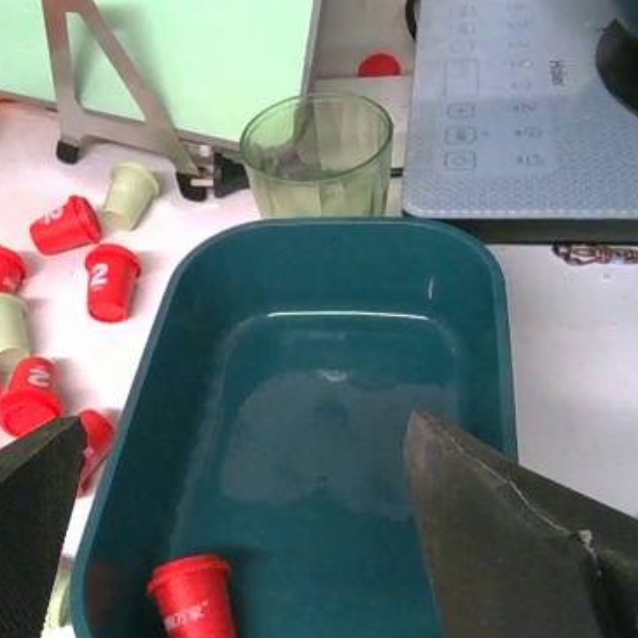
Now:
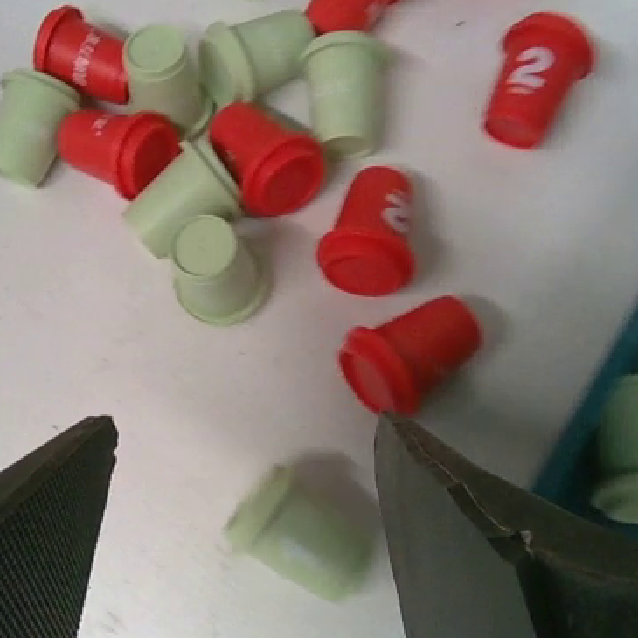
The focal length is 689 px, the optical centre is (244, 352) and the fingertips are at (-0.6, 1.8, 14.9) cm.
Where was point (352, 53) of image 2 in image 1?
out of view
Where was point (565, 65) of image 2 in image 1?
[121, 268]
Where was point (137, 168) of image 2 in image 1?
out of view
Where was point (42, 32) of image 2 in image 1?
out of view
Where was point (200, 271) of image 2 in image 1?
out of view
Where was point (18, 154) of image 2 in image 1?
out of view
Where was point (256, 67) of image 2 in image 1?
out of view
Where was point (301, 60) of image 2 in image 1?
out of view
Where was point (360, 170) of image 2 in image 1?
[16, 366]
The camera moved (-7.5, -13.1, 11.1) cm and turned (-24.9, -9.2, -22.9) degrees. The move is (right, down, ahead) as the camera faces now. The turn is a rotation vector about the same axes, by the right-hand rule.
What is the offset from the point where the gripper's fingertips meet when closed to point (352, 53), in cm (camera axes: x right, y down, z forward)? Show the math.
Same point in image 1: out of view, so can't triangulate
Depth ≈ 26.8 cm
Right of the camera = (x − centre x) × depth ÷ focal length = (352 − 244) × 26.8 ÷ 689 = 4.2 cm
Down from the camera = (y − centre y) × depth ÷ focal length = (53 − 352) × 26.8 ÷ 689 = -11.6 cm
Offset = (right, down, depth) − fingertips = (4.2, -11.6, 26.8) − (-0.6, 1.8, 14.9) = (4.8, -13.4, 11.9) cm
Between the fingers? no
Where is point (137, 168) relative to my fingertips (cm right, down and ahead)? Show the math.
Same point in image 1: out of view, so can't triangulate
Depth ≈ 26.9 cm
Right of the camera = (x − centre x) × depth ÷ focal length = (137 − 244) × 26.9 ÷ 689 = -4.2 cm
Down from the camera = (y − centre y) × depth ÷ focal length = (168 − 352) × 26.9 ÷ 689 = -7.2 cm
Offset = (right, down, depth) − fingertips = (-4.2, -7.2, 26.9) − (-0.6, 1.8, 14.9) = (-3.6, -9.0, 12.0) cm
Between the fingers? no
